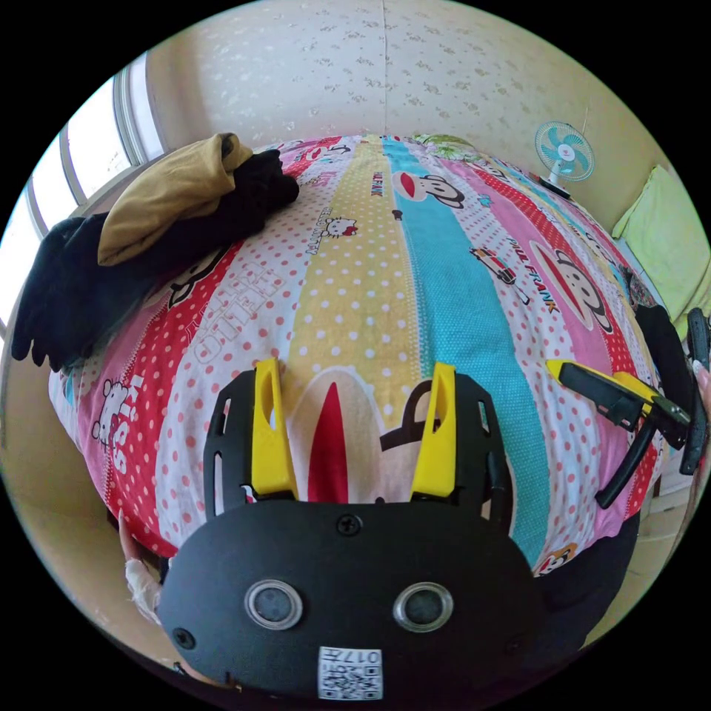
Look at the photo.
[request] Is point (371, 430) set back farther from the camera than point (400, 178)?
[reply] no
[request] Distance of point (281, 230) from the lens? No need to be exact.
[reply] 25 cm
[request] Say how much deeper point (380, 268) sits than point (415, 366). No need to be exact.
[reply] 5 cm
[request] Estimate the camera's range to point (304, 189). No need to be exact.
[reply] 33 cm
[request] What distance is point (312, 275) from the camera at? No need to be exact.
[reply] 21 cm
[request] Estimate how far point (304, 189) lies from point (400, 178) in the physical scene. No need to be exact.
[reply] 23 cm
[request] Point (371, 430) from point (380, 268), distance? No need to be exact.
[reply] 17 cm
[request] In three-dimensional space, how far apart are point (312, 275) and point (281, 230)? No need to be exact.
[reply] 12 cm
